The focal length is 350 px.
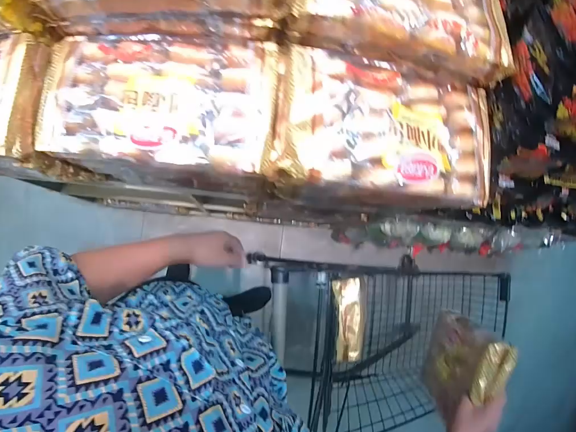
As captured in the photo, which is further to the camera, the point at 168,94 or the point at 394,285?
the point at 394,285

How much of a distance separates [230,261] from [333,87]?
0.32 meters

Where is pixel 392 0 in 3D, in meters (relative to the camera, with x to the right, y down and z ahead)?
(0.159, -0.269, 0.385)

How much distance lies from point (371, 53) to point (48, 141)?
48.8cm

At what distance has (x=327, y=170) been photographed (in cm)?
45.1

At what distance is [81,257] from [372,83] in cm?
46.7

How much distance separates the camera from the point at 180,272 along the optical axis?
1399 mm

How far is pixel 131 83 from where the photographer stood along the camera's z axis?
410 mm

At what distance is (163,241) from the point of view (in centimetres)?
48.7

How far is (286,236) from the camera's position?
1.49m

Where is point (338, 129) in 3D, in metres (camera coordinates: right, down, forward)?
(0.072, -0.114, 0.466)

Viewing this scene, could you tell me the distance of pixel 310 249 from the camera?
58.82 inches

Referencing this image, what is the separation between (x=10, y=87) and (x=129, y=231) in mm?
1104

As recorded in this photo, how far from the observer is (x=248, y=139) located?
44.2 cm

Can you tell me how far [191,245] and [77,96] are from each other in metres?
0.28

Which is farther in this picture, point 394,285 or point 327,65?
point 394,285

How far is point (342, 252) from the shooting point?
4.976 ft

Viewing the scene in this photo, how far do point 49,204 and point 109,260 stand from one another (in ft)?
3.71

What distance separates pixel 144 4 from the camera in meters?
0.37

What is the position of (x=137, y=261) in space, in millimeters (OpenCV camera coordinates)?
(-206, 66, 453)
